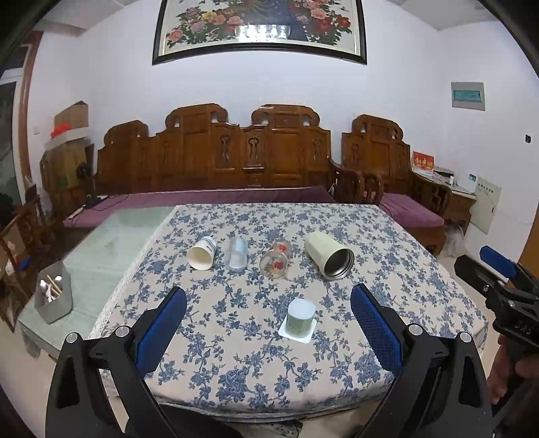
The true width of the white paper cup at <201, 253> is 0.090 m.
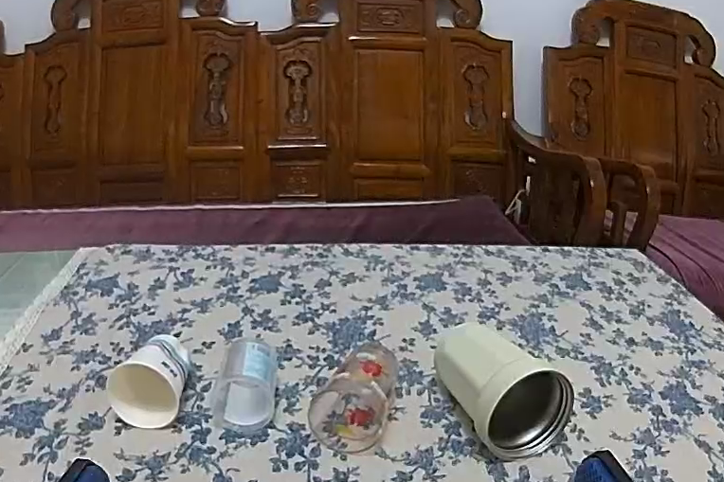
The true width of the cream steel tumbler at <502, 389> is 0.082 m.
